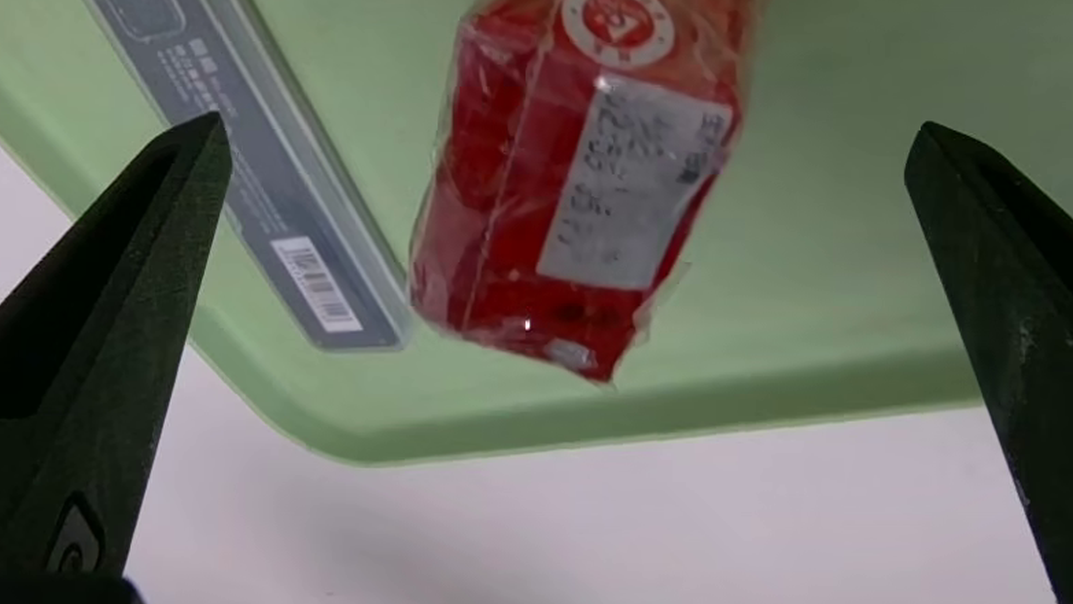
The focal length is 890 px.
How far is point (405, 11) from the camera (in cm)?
19.9
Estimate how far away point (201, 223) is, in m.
0.11
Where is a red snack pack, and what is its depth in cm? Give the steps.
Pixel: (594, 114)
Edges: (461, 25), (742, 110)
Size in pixels = sqrt((742 - 461)^2 + (110 - 25)^2) = 294 px
Real size ≈ 2.9 cm
Distance from the camera = focal length * real size / size in pixels = 890 * 2.9 / 294 = 8.8 cm
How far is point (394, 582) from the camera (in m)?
0.38
